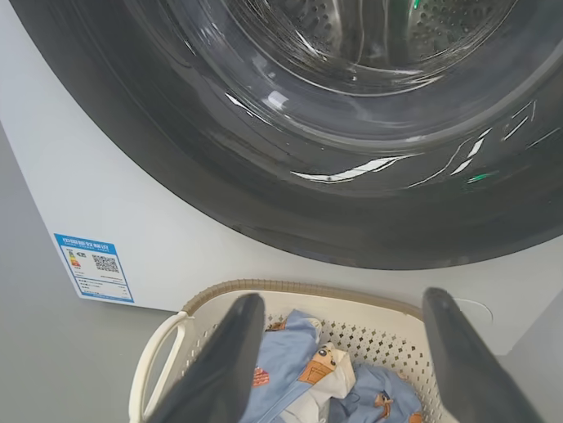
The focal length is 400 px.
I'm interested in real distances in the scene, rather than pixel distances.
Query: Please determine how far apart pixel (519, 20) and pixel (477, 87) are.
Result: 56mm
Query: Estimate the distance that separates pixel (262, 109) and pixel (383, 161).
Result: 107mm
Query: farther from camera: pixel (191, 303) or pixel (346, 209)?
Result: Pixel (191, 303)
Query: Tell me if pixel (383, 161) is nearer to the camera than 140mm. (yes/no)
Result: No
